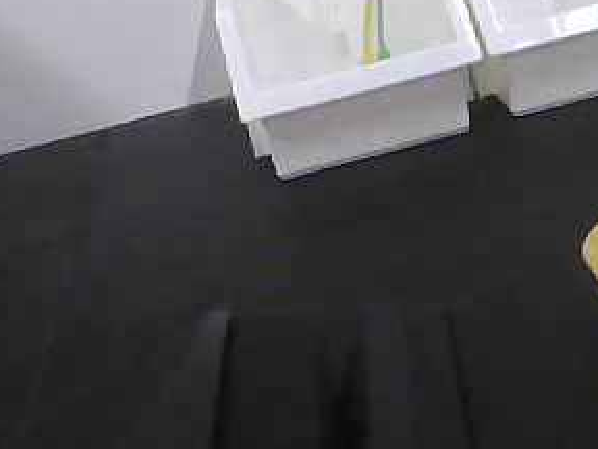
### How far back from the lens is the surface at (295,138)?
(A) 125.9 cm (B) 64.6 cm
(B) 64.6 cm

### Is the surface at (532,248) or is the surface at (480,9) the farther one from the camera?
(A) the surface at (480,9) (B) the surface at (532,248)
(A) the surface at (480,9)

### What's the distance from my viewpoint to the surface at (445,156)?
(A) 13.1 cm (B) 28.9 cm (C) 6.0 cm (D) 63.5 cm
(D) 63.5 cm

